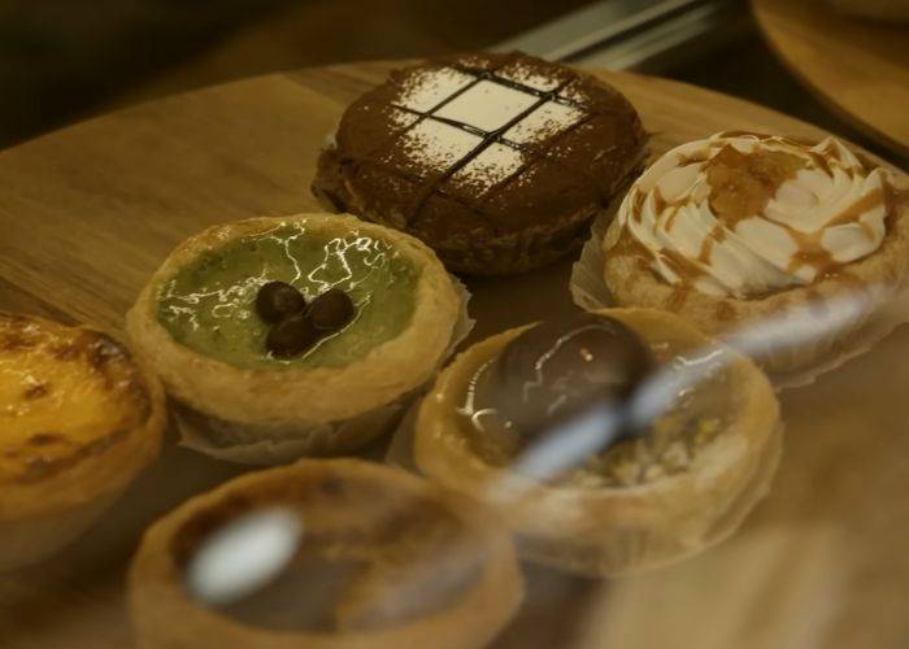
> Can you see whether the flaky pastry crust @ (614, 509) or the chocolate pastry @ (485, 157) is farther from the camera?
The chocolate pastry.
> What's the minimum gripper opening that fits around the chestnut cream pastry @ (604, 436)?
2.9 inches.
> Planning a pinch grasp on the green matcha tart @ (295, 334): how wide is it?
2.8 inches.
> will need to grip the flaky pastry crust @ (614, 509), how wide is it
2.8 inches.
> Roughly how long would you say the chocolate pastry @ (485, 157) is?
3.2 inches.
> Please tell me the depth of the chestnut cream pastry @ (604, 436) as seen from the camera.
15.8 inches.
